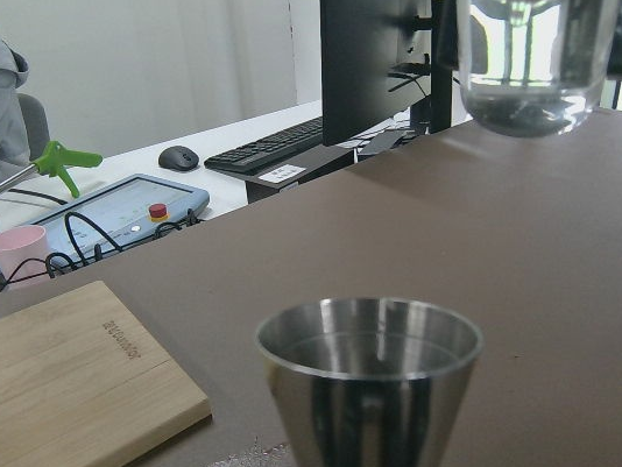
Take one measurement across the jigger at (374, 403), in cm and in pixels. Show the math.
Actual span ≈ 5.3 cm
Endpoints: (276, 403), (459, 403)
Span in the image = 459 − 276 = 183 px
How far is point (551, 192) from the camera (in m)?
0.76
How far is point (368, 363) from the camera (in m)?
0.20
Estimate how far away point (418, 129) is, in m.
1.25
